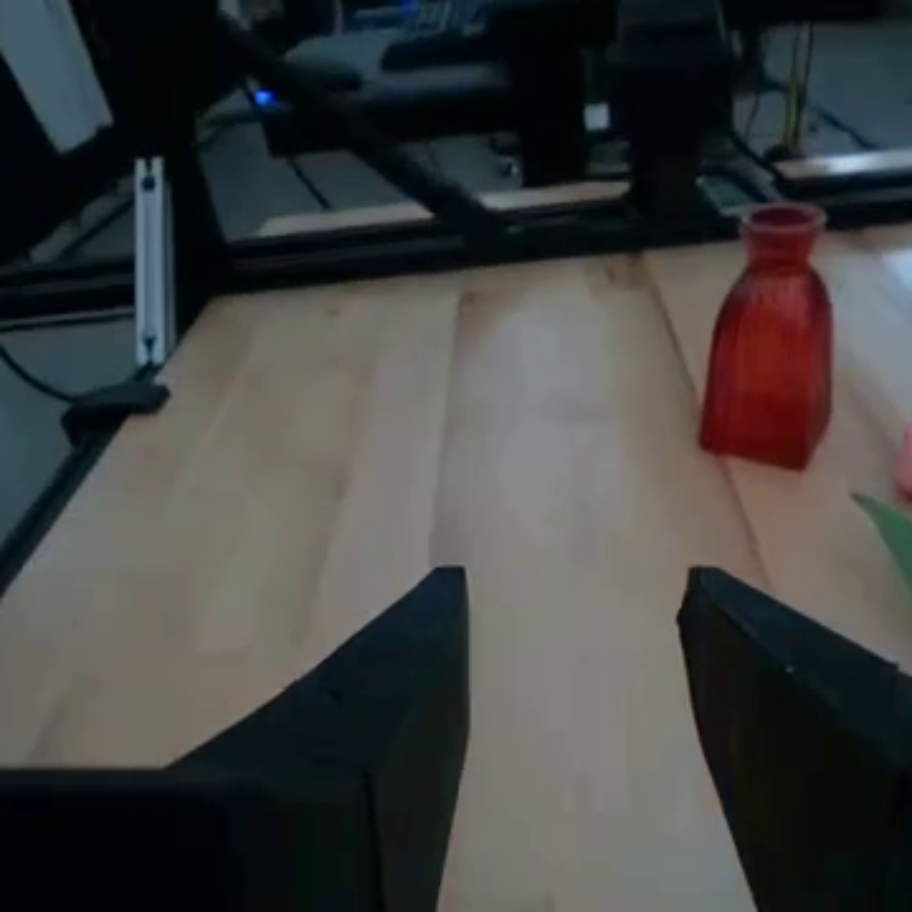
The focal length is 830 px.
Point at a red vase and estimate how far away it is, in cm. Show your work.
Pixel: (766, 406)
Edge pixels: (759, 458), (796, 205)
Size in the image = √((796 − 759)² + (458 − 205)²) = 256 px
Real size ≈ 11.3 cm
Depth = focal length × real size / size in the image = 830 × 11.3 / 256 = 36.6 cm
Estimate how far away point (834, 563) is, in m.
0.327
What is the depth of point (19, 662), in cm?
33.0
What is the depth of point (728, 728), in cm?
9.0
